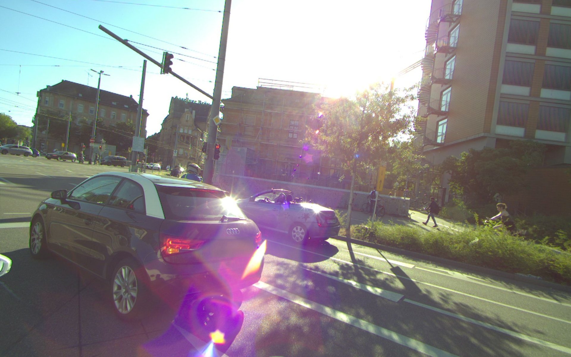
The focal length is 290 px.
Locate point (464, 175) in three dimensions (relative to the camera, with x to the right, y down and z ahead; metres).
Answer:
(15.60, -0.91, 25.73)

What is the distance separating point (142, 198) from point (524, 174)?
27426 mm

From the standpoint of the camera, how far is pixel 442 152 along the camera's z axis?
116 ft

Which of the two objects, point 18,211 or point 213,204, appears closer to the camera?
point 213,204

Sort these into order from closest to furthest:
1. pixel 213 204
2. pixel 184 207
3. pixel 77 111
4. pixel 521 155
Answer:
1. pixel 184 207
2. pixel 213 204
3. pixel 521 155
4. pixel 77 111

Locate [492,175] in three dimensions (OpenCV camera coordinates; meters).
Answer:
(16.05, -0.83, 22.87)

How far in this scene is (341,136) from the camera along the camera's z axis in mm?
10479

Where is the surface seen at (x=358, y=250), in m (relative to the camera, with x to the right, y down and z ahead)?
(2.14, 1.81, 8.71)

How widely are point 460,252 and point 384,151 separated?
12.0 ft

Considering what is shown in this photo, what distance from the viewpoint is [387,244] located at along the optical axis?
32.3 ft

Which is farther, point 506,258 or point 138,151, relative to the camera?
point 138,151

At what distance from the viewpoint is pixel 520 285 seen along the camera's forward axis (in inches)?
275

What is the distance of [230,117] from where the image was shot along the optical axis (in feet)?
133

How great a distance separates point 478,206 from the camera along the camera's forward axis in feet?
80.8

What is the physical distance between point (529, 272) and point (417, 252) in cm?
273

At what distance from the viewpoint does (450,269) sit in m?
7.78

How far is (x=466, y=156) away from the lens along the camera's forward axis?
82.9ft

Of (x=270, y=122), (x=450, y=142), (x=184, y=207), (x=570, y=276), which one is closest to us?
(x=184, y=207)

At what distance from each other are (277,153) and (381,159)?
2924cm

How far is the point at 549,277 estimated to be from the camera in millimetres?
7707

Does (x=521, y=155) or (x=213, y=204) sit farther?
(x=521, y=155)

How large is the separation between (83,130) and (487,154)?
82780mm

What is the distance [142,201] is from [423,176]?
125 feet
